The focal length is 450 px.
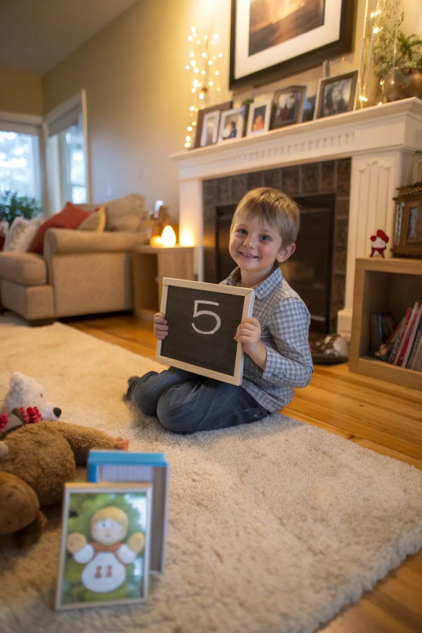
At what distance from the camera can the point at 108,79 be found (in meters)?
4.55

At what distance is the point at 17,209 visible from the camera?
588cm

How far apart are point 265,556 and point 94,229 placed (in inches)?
112

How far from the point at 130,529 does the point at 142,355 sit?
1.59 metres

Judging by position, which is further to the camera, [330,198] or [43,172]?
[43,172]

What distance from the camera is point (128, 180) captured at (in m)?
4.43

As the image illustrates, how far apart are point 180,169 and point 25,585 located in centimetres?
304

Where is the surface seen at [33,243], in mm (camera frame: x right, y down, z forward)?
(-1321, -542, 3340)

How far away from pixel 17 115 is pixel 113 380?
17.8ft

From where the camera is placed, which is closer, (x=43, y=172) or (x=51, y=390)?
(x=51, y=390)

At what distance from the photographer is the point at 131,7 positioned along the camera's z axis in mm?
4105

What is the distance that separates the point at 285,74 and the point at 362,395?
6.53 ft

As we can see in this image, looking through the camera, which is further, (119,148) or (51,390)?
(119,148)

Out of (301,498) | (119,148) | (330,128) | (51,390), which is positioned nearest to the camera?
(301,498)

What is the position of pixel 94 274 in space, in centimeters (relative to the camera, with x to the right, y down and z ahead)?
(-83, -30, 321)

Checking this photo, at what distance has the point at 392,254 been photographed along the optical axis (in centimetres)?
207

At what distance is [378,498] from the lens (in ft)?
3.33

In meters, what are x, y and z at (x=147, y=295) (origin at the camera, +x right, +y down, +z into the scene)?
(-0.48, -0.16, 3.40)

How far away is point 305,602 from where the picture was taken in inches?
28.6

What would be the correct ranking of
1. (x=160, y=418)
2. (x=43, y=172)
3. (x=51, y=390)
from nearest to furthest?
(x=160, y=418), (x=51, y=390), (x=43, y=172)

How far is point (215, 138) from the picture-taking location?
308 cm

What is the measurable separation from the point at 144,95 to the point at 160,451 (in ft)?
12.2

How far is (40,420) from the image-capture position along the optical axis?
1.14 meters
